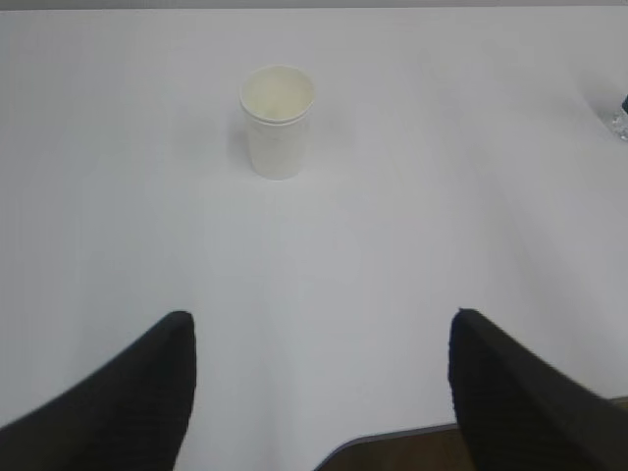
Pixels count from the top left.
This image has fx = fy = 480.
Input: which direction does the paper cup seen at (278,92) need to be dragged to reach the bottle seen at (618,123), right or left?
A) left B) right
Output: B)
Input: The gripper's maximum opening is 0.1 metres. Is the paper cup seen at (278,92) too wide to go between the fingers?
A) Yes B) No
Output: B)
